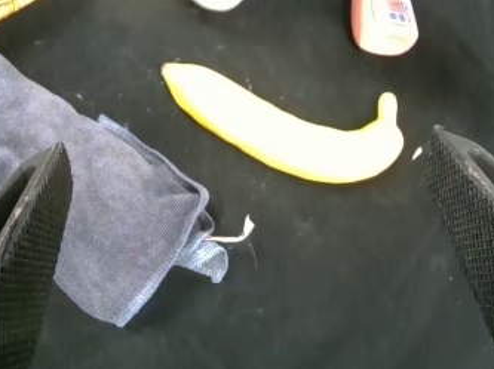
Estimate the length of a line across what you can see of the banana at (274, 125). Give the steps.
True span ≈ 15.9 cm
Opposite edges: (187, 113), (403, 144)
Span in the image = sqrt((403 - 187)^2 + (144 - 113)^2) = 218 px
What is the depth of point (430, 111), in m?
0.40
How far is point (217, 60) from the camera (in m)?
0.36
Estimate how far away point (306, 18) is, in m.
0.41
